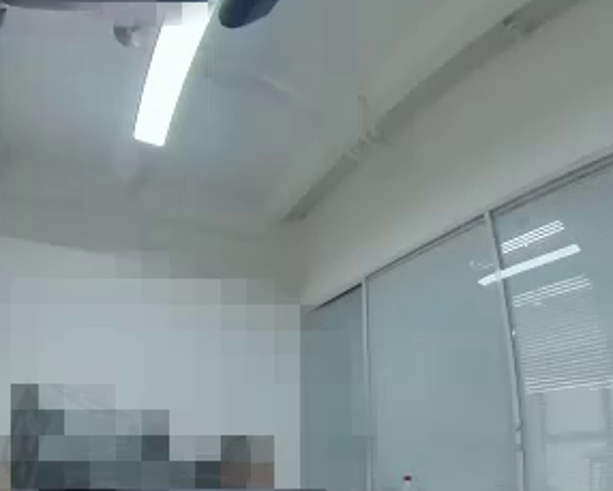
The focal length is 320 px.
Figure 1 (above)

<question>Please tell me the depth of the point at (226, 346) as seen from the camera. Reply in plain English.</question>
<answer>The point at (226, 346) lies at roughly 8.9 ft from the camera.</answer>
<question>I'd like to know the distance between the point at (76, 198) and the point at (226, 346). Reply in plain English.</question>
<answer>Measured in 3D, the distance from the point at (76, 198) to the point at (226, 346) is 6.2 ft.</answer>
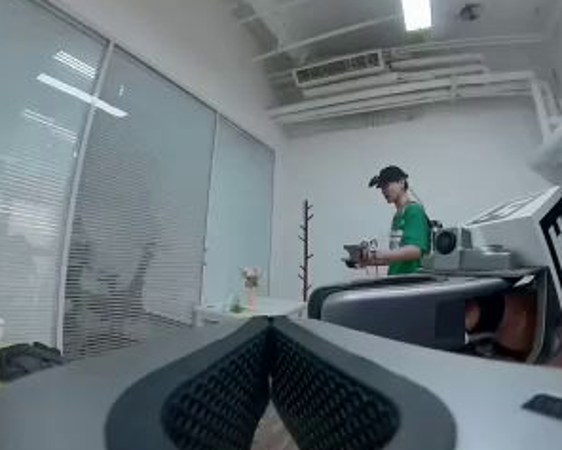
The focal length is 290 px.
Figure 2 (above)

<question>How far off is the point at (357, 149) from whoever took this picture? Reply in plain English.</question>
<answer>Measured from the camera, the point at (357, 149) is 9.9 ft away.</answer>
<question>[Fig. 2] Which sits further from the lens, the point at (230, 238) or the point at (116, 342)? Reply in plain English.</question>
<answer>Comparing the point at (116, 342) with the point at (230, 238), the object at greater depth is the point at (230, 238).</answer>
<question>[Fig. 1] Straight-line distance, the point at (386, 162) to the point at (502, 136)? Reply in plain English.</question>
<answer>Straight-line distance, the point at (386, 162) to the point at (502, 136): 3.5 ft.</answer>
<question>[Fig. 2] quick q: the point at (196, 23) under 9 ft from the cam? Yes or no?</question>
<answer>yes</answer>
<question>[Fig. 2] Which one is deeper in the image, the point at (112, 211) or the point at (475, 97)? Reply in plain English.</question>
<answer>Looking at the point at (475, 97) and the point at (112, 211), the one further back is the point at (475, 97).</answer>
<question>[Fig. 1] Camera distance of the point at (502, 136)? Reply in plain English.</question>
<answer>The image puts the point at (502, 136) at a depth of 6.0 ft.</answer>
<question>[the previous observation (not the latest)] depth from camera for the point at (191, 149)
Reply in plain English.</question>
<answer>Along the camera's viewing axis, the point at (191, 149) is 9.5 ft out.</answer>
